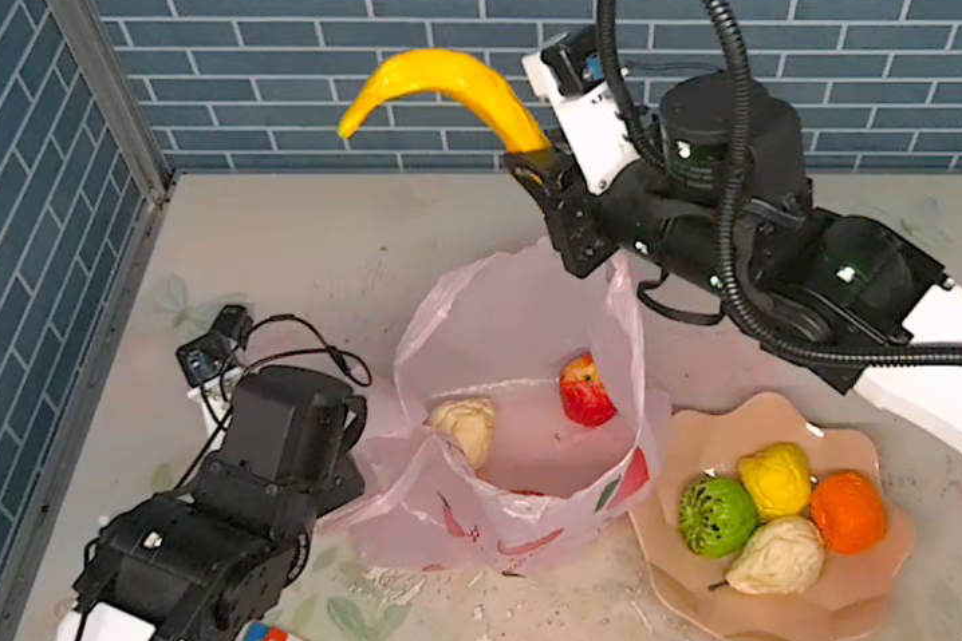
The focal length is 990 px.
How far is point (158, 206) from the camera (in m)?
1.25
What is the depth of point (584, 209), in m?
0.60
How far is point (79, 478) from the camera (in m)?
0.97
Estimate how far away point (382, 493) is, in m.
0.73
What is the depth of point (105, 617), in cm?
48.1
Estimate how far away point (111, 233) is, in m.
1.18
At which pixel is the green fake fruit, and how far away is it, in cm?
(718, 518), 86.9 cm
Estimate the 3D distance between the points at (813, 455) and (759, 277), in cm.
48.8
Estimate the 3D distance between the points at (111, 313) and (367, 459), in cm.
55.2
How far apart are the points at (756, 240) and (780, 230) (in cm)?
3.1
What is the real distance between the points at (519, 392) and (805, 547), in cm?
33.2
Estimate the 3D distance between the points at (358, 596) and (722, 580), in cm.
33.1
